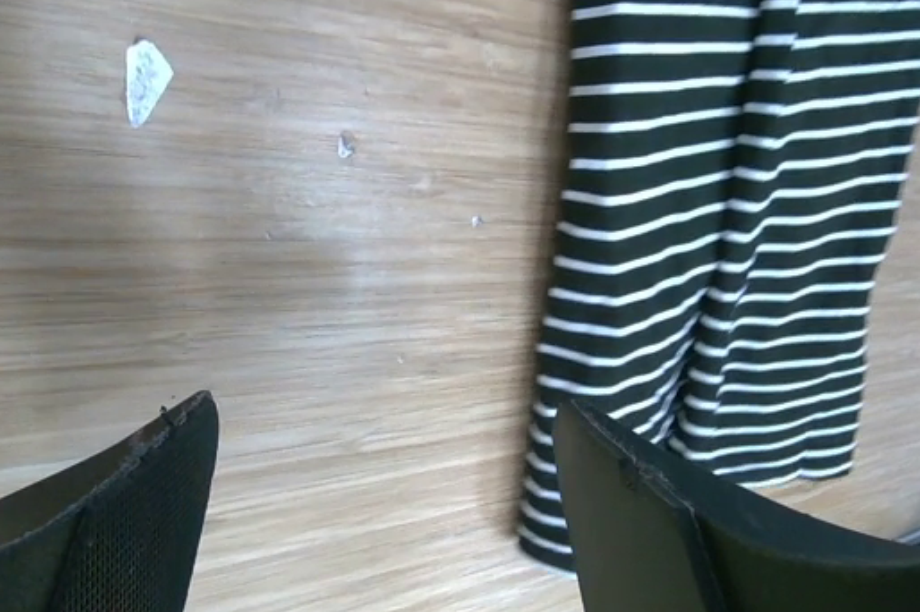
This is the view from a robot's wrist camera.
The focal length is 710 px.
you're the gripper. is the striped cloth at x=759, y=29 less than 9 in from your fingertips? (Y/N) Y.
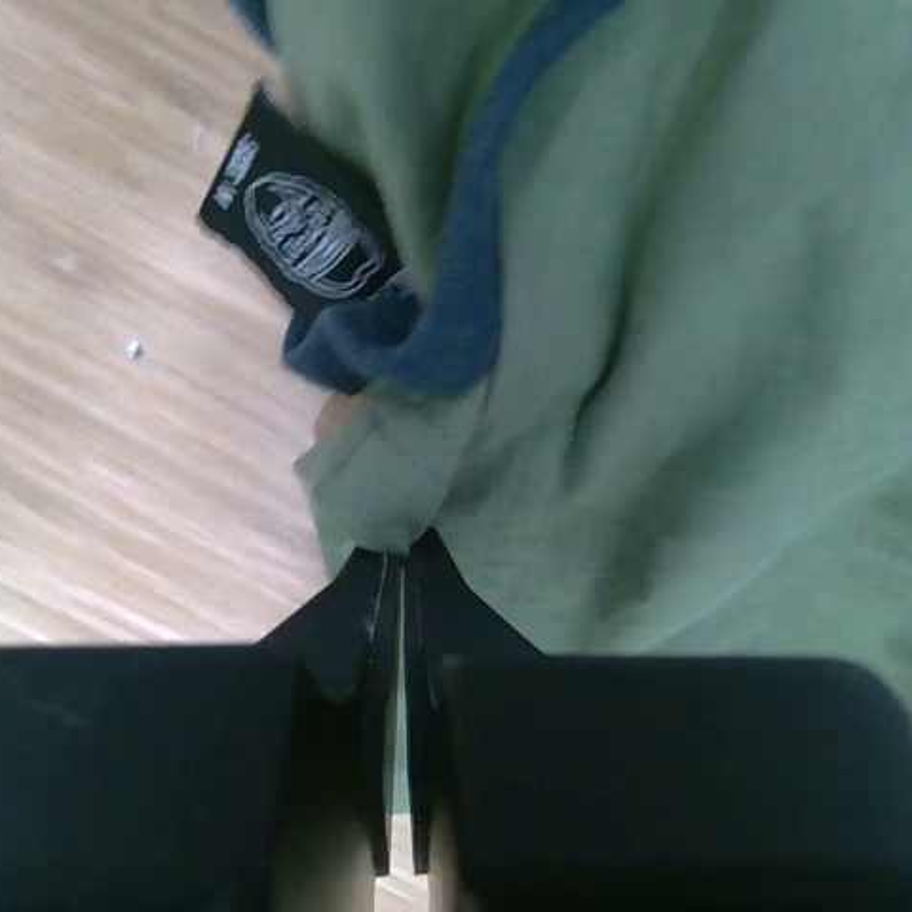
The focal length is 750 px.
you're the gripper. is the cloth at x=736, y=437 less than 4 in from your fingertips? (Y/N) Y.
